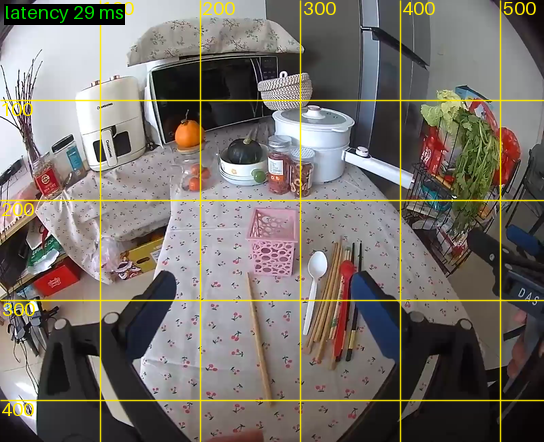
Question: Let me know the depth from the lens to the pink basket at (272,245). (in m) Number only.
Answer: 0.312

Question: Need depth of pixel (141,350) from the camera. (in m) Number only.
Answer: 0.064

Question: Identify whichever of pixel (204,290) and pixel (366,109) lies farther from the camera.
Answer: pixel (366,109)

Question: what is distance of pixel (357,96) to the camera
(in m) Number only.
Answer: 0.608

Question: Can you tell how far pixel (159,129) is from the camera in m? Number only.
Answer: 0.553

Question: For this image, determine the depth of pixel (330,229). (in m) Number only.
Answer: 0.449

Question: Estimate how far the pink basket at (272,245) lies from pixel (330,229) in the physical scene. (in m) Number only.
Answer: 0.193

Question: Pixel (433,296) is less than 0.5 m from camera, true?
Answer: Yes

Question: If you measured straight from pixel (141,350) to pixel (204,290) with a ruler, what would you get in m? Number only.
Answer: 0.295

